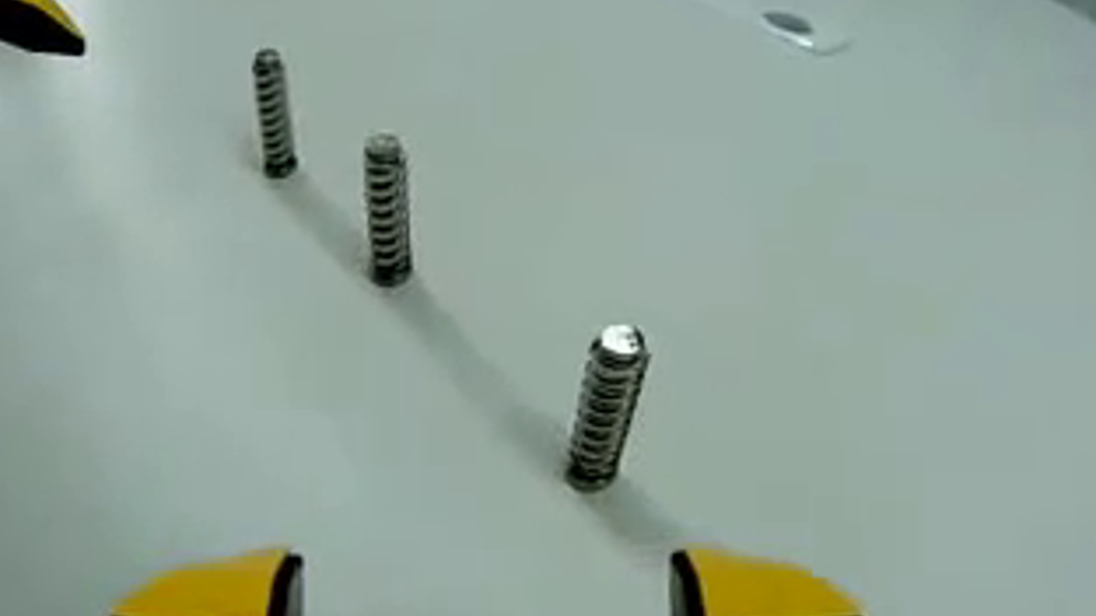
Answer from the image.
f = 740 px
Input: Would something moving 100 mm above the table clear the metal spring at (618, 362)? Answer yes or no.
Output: yes
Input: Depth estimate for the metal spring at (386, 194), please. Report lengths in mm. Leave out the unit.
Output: 254
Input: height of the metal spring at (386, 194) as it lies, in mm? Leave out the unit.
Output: 58
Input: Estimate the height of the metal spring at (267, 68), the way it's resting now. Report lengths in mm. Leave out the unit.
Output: 55
